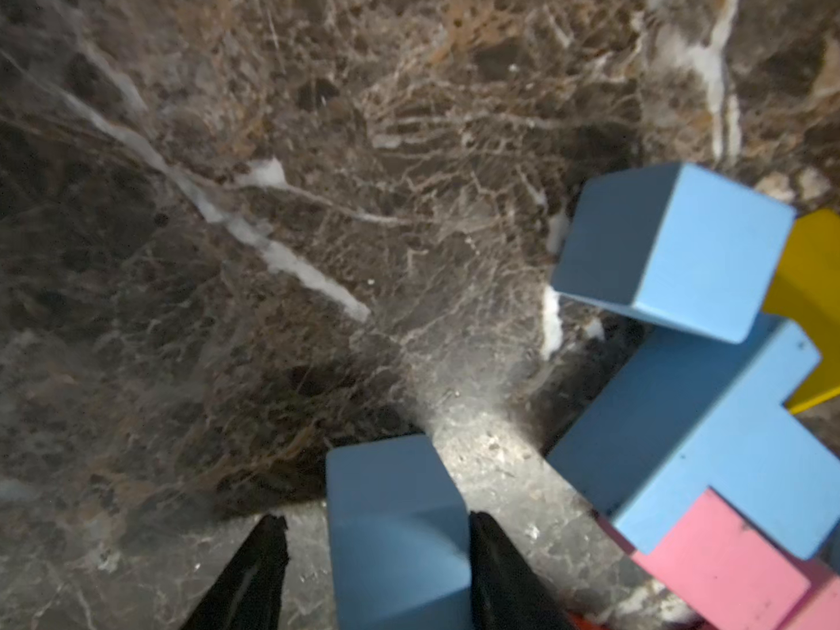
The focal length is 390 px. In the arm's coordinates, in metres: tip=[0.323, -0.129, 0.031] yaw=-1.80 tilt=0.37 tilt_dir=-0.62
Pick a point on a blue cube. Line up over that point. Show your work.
Blue cube: at (394, 549)
Going straight down, the gripper lands at: (369, 530)
Offset right in the picture: about 0.002 m
Offset up in the picture: about 0.009 m (measured parallel to the ground, though from here the point appears below the landing spot)
Picture right, in the arm's axes = (cos(yaw), sin(yaw)) = (cos(-1.80), sin(-1.80)) = (-0.227, -0.974)
Picture up, in the arm's axes = (-sin(yaw), cos(yaw)) = (0.974, -0.227)
Move = offset right * picture right + offset up * picture up = 0.002 * (-0.227, -0.974) + 0.009 * (0.974, -0.227) = (0.008, -0.004) m
Goal = tip + move = (0.323, -0.129) + (0.008, -0.004) = (0.331, -0.133) m
Length of the move = sqrt(0.008^2 + (-0.004)^2) = 0.009 m
Lined up to begin with (within 0.02 m)? 0.009 < 0.02, so yes
